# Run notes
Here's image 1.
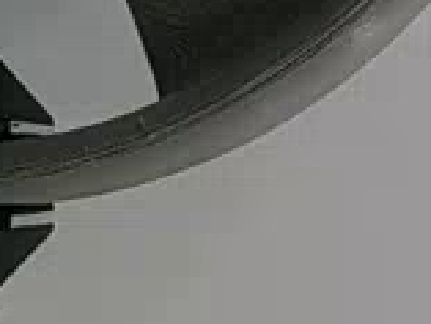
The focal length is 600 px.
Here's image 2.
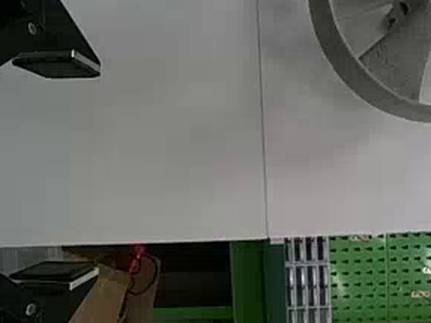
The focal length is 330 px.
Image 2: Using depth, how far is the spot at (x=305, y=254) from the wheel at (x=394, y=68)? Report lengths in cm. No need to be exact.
92 centimetres.
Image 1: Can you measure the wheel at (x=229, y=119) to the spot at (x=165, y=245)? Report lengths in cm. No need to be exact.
21 centimetres.
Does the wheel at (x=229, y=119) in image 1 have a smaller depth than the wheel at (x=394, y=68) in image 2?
Yes.
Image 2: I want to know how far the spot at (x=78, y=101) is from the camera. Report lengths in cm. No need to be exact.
48 centimetres.
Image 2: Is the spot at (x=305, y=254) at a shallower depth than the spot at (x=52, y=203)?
No.
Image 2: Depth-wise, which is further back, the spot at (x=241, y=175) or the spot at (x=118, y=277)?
The spot at (x=118, y=277).
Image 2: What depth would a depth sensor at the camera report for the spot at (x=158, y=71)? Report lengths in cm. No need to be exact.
47 centimetres.
